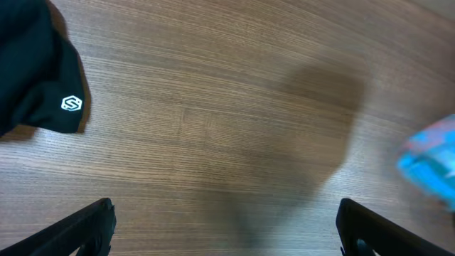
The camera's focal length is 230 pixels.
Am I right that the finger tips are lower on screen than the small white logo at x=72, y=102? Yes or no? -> Yes
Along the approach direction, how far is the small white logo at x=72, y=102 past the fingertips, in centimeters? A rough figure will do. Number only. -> 16
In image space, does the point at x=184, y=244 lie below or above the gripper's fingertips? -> Below
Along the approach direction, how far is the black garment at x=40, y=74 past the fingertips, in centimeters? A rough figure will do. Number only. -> 16
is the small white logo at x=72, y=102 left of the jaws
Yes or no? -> Yes
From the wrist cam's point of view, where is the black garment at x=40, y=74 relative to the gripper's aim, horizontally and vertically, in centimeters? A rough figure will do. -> left by 19, up by 2
